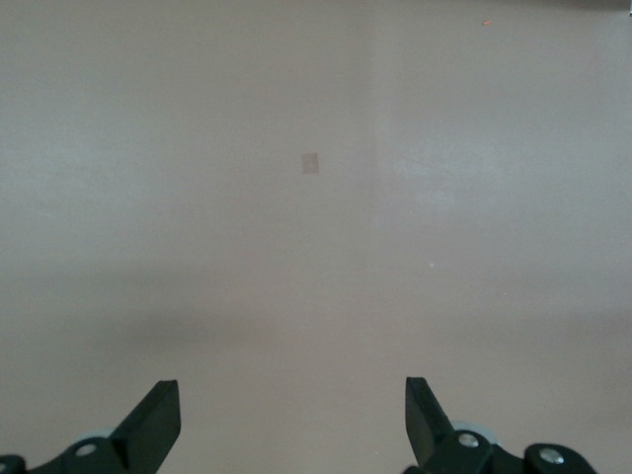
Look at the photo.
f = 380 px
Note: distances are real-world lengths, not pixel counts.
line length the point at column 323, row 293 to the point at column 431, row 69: 0.378 m.
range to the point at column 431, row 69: 0.576 m.
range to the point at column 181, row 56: 0.554 m.
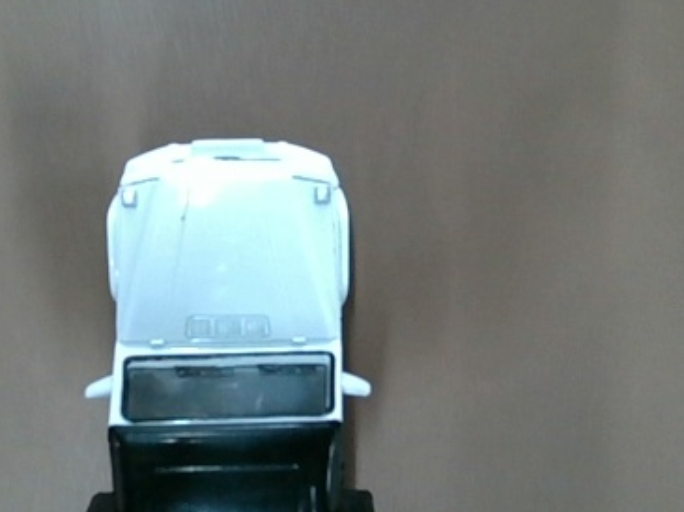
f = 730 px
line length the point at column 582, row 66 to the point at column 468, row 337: 0.070 m.
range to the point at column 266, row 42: 0.167 m.
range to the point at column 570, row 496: 0.195 m.
